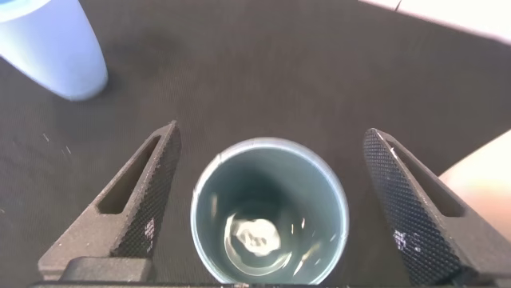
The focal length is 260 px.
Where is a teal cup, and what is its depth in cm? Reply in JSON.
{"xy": [270, 211], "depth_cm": 21.2}
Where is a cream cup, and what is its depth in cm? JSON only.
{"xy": [484, 173], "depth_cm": 15.1}
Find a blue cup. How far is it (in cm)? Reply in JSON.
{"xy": [52, 44], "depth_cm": 19.7}
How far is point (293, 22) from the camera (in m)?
0.325
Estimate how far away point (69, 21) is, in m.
0.198
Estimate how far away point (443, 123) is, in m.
0.268
